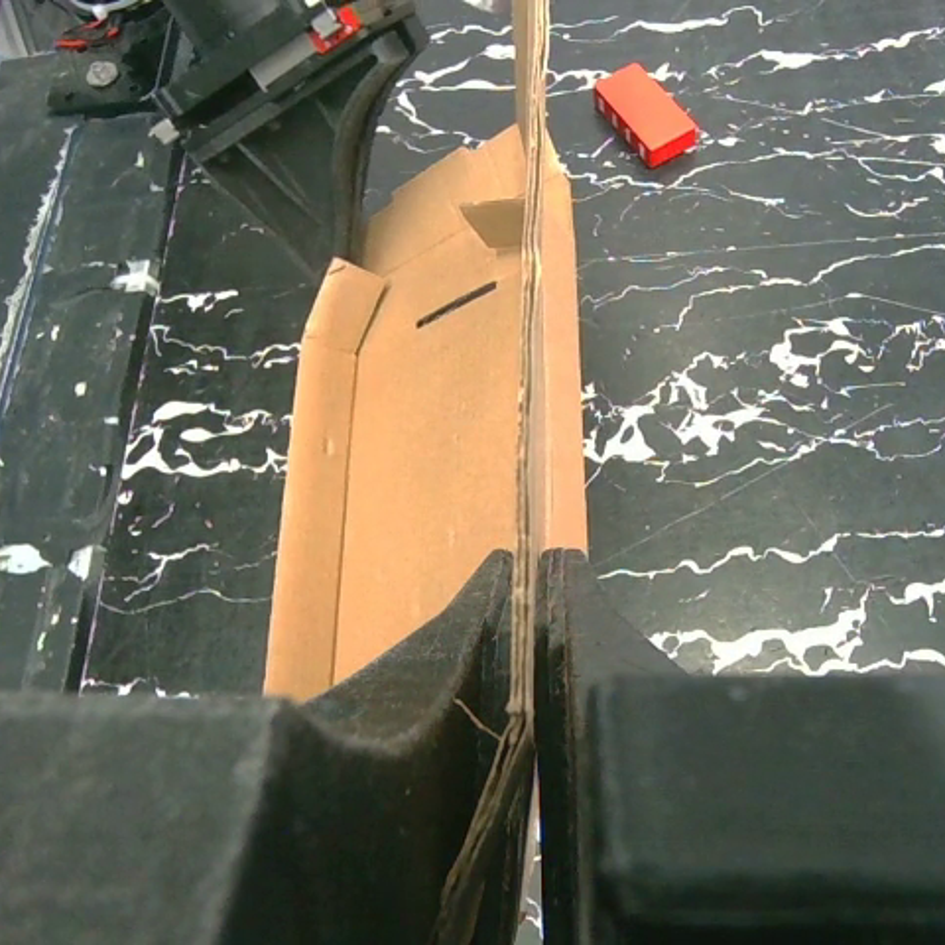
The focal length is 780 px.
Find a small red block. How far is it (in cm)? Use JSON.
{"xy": [646, 113], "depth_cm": 40.2}
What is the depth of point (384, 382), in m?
0.344
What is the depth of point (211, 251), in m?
0.410
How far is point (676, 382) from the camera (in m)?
0.355
